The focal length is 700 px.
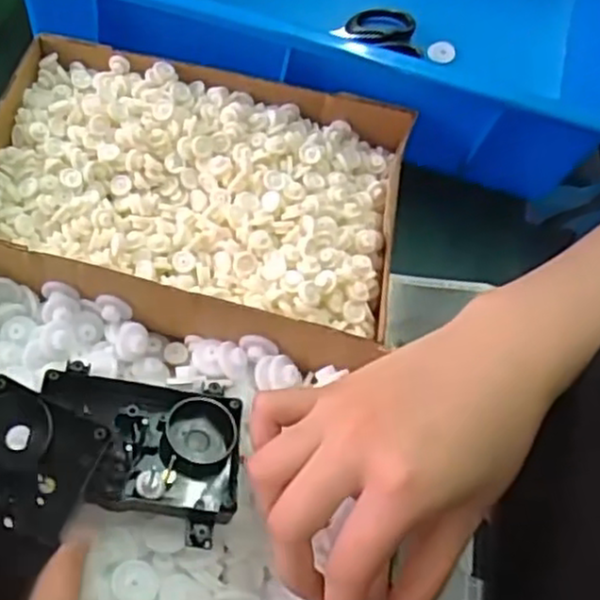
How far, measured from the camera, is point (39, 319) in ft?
1.23

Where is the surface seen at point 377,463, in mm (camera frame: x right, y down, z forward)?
(27, 61, 279)

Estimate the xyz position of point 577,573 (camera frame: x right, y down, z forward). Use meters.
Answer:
(0.147, 0.150, 0.433)

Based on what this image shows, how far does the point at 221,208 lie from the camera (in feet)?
1.36

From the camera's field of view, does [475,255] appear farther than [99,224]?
Yes

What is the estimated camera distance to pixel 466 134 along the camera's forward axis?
0.46 m

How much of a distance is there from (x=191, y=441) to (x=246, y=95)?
0.750 feet

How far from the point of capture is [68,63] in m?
0.44

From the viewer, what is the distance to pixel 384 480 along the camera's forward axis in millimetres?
277

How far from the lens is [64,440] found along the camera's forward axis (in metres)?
0.29

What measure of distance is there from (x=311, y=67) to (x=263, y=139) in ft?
0.17

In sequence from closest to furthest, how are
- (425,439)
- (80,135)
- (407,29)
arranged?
(425,439)
(80,135)
(407,29)

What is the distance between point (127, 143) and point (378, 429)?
0.24 m

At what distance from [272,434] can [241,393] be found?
6.8 cm

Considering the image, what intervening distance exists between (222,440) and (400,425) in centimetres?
10.7

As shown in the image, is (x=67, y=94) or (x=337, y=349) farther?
(x=67, y=94)

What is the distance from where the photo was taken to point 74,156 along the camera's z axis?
0.41m

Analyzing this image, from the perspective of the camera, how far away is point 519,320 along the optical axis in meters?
0.33

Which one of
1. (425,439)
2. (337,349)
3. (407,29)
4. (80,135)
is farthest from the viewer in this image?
(407,29)

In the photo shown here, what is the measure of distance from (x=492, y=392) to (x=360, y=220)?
0.541 feet

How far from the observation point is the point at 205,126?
0.43 m

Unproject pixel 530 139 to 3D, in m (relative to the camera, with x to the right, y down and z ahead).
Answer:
(0.131, -0.097, 0.448)

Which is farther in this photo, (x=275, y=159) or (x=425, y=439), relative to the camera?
(x=275, y=159)
